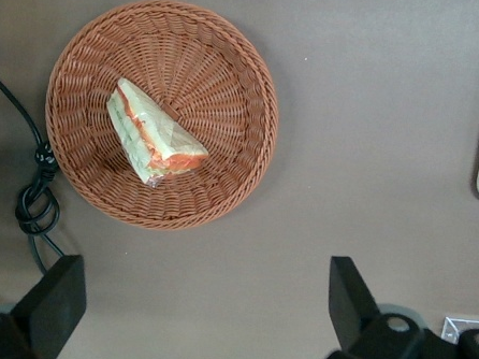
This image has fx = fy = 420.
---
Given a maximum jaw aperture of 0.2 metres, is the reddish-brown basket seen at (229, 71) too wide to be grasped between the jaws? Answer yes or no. Yes
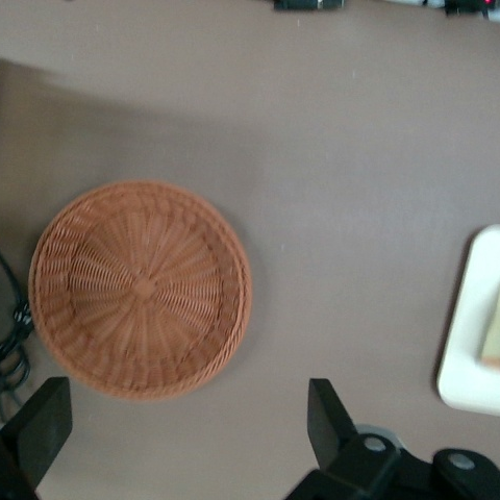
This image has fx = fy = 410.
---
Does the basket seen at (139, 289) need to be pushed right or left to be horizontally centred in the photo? Right
